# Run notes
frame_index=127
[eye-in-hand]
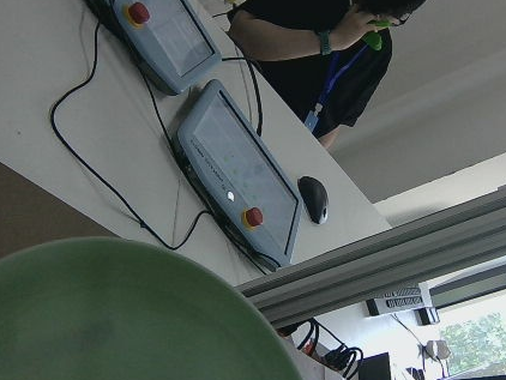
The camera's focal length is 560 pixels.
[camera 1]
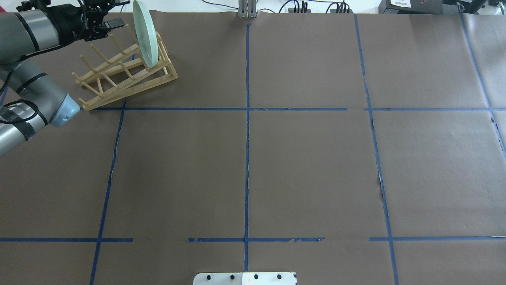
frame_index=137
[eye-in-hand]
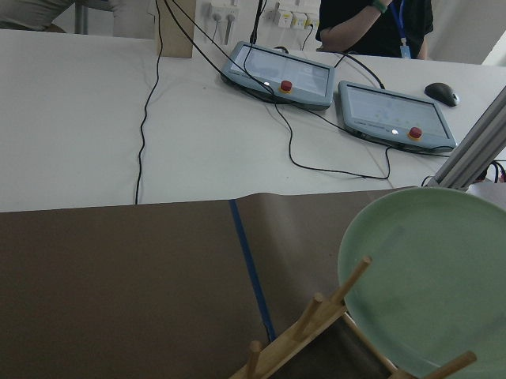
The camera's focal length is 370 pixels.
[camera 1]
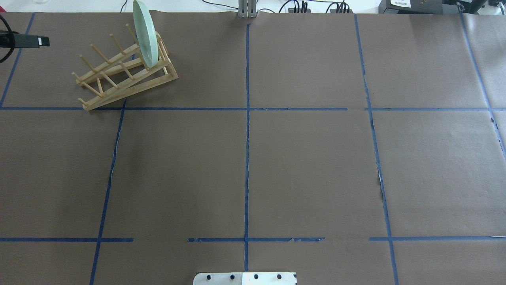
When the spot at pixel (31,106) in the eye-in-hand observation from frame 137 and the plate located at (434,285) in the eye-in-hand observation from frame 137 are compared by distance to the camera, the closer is the plate located at (434,285) in the eye-in-hand observation from frame 137.
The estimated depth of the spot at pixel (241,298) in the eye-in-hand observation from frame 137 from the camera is 45.6 cm.
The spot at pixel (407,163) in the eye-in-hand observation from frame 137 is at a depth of 88.7 cm.
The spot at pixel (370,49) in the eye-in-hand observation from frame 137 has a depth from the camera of 144.1 cm.
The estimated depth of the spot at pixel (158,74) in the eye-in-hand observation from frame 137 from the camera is 92.2 cm.
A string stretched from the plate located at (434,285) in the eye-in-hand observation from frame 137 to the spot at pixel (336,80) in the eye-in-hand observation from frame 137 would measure 84.2 cm.
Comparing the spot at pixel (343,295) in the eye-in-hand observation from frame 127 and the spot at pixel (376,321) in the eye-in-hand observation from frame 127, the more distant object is the spot at pixel (376,321) in the eye-in-hand observation from frame 127.
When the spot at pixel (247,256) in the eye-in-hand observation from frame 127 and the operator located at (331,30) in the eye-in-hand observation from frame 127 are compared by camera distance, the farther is the operator located at (331,30) in the eye-in-hand observation from frame 127.
